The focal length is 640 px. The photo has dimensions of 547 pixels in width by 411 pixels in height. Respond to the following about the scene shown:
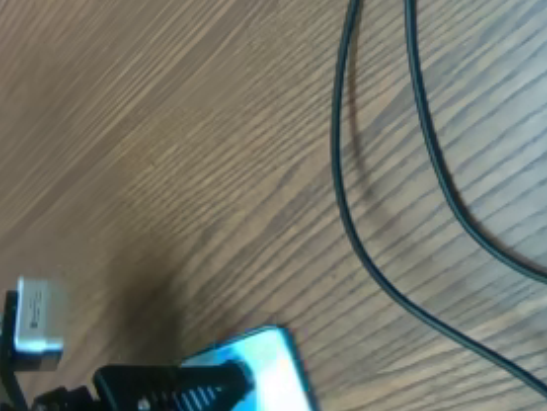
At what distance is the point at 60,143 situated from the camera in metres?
0.475

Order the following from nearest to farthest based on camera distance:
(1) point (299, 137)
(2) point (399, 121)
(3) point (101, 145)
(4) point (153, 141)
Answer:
(2) point (399, 121) → (1) point (299, 137) → (4) point (153, 141) → (3) point (101, 145)

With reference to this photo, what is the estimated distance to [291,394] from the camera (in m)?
0.359

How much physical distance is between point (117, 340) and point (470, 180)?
0.907 feet

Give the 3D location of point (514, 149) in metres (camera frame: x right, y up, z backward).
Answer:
(0.110, 0.026, -0.281)

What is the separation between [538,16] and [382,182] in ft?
0.356

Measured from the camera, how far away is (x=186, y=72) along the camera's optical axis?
397 millimetres

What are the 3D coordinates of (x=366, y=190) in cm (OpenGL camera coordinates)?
(4.9, 0.8, -33.0)

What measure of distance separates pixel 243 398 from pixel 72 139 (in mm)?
217

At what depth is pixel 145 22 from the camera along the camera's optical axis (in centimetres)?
41.5

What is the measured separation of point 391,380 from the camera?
0.330 meters

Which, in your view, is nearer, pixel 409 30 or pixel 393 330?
pixel 409 30

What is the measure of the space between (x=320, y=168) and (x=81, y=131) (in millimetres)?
194

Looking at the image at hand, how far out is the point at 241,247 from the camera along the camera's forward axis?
0.383m

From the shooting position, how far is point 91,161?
0.457 metres

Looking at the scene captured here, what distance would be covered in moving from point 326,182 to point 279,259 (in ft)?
0.181

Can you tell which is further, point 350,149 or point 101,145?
point 101,145

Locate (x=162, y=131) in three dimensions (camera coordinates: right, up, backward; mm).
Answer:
(-67, 46, -414)

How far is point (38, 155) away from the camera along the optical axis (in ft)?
1.612

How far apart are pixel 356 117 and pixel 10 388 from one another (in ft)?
0.725

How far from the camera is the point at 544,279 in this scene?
276 mm

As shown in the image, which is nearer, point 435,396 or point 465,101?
point 465,101

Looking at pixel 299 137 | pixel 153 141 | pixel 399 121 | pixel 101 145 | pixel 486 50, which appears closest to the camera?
pixel 486 50
